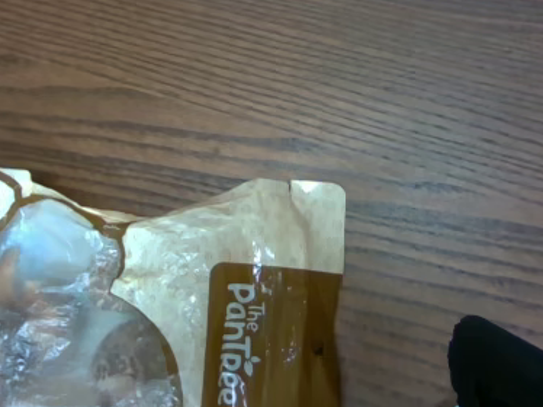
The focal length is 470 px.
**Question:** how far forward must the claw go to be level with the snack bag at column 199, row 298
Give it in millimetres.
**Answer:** 91 mm

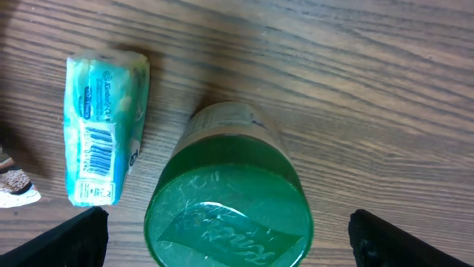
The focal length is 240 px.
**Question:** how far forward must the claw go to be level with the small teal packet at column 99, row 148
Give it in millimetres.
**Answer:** 30 mm

